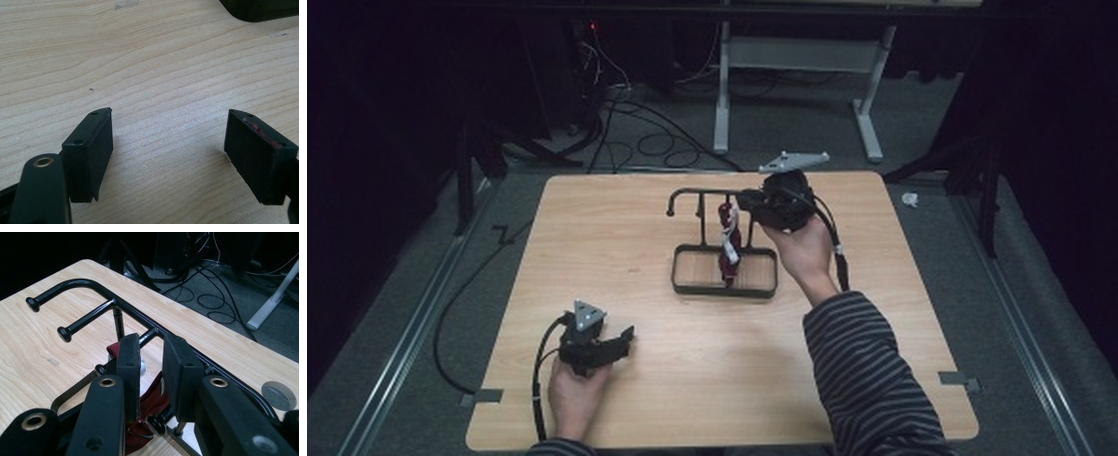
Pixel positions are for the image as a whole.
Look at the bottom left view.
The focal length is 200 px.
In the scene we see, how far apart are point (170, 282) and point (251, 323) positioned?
2.127 feet

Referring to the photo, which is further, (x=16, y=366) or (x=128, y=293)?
(x=128, y=293)

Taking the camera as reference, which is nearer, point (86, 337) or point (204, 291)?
point (86, 337)

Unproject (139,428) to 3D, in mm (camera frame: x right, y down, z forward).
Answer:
(-11, 93, 221)

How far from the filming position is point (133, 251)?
149.6 cm

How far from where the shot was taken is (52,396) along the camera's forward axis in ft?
0.979

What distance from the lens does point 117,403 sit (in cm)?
6.1

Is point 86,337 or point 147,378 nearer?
point 147,378

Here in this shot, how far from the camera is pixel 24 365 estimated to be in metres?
0.329

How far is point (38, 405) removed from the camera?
288mm

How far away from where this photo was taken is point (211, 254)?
1.747 meters

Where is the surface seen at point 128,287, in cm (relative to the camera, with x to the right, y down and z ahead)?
(-5.1, -13.5, 48.1)

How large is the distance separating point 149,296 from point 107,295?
1.024 ft

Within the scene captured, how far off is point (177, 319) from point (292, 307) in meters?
1.434

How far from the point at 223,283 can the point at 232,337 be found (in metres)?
1.360

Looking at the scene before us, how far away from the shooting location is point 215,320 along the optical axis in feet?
4.449

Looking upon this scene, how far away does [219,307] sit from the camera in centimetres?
143.8

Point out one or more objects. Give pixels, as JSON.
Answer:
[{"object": "small silvery fitting", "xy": [142, 367]}]
